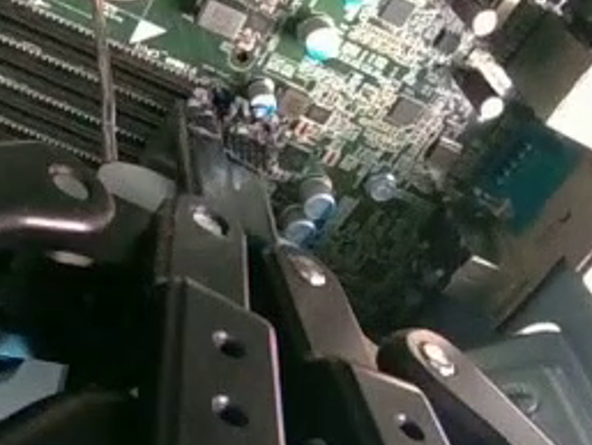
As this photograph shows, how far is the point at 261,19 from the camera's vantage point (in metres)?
0.21

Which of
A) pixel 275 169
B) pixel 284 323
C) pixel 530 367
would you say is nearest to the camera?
pixel 284 323

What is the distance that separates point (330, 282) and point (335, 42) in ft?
0.31

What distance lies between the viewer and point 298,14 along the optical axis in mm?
214

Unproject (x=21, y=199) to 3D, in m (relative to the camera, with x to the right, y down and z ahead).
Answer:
(-0.031, -0.003, 0.100)

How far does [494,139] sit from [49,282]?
158 mm

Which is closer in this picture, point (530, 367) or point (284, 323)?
point (284, 323)

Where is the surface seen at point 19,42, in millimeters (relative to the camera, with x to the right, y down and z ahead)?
(-64, -42, 206)

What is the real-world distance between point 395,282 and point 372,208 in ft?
0.09

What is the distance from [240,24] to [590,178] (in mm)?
90

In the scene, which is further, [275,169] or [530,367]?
[275,169]

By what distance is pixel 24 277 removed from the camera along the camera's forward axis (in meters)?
0.10

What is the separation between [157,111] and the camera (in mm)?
222

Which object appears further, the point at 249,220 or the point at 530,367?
the point at 530,367

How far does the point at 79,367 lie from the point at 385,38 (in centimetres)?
13.5

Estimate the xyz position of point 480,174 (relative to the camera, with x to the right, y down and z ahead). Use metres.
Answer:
(0.046, -0.012, 0.245)

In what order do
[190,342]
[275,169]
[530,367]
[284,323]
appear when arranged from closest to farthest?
[190,342] < [284,323] < [530,367] < [275,169]

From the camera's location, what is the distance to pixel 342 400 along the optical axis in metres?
0.10

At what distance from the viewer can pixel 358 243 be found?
25.3cm

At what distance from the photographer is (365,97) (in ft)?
0.75

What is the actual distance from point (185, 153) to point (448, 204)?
11.8 centimetres

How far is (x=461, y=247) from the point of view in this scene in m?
0.23

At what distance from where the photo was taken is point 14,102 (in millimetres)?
214
